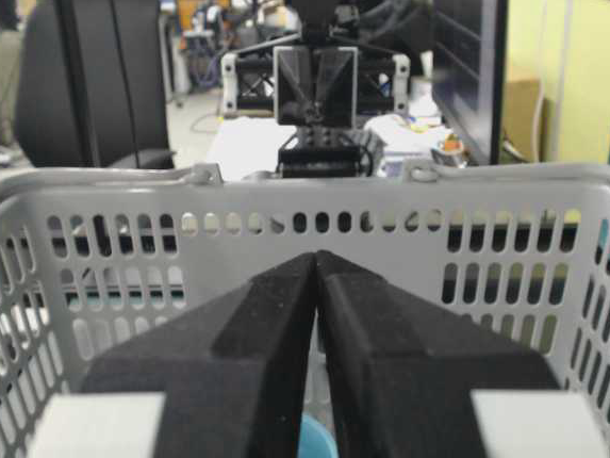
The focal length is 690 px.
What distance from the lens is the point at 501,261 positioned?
0.39 metres

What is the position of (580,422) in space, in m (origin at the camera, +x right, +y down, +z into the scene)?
(0.031, 0.022, 0.078)

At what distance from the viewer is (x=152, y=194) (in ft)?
1.23

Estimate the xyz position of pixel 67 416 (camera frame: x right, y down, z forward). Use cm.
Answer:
(-2.8, 2.2, 8.0)

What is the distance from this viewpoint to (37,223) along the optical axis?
374mm

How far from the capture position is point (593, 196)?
1.176 ft

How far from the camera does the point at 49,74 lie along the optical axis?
5.497 ft

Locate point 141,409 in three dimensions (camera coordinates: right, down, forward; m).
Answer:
(-0.019, 0.021, 0.080)

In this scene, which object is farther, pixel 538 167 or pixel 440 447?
pixel 538 167

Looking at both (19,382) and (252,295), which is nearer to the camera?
(252,295)

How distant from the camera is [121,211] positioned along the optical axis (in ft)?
1.26

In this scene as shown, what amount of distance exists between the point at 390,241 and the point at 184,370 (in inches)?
11.72

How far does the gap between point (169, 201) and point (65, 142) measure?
1.44 m

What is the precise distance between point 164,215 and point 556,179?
0.21 m

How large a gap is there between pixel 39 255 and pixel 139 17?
1419 mm

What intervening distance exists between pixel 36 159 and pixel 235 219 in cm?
150.0

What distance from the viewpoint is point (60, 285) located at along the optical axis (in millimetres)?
384

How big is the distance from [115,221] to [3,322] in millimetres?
80

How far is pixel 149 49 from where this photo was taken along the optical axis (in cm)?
168.3

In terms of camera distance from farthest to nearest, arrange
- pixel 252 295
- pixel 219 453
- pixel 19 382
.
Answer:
1. pixel 19 382
2. pixel 252 295
3. pixel 219 453

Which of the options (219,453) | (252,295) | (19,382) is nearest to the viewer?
(219,453)

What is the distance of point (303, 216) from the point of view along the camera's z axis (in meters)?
0.37

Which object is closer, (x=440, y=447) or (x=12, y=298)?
(x=440, y=447)
